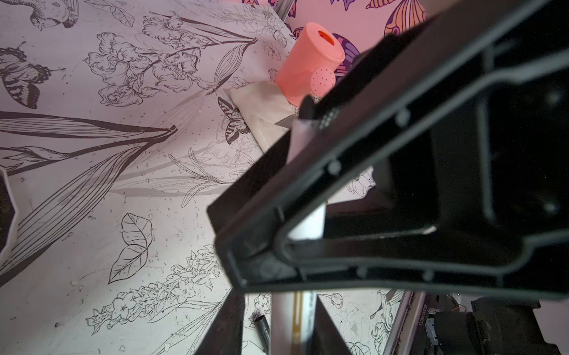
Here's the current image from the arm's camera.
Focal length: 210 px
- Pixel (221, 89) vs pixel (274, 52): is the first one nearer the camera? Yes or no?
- Yes
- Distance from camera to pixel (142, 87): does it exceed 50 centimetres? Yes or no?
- No
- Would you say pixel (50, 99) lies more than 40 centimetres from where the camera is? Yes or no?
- No
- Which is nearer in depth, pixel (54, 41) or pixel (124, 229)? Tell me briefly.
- Of pixel (54, 41) and pixel (124, 229), nearest the camera position is pixel (124, 229).
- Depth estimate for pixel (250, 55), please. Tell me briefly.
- From where the picture was taken, pixel (250, 55) is about 46.7 centimetres away.
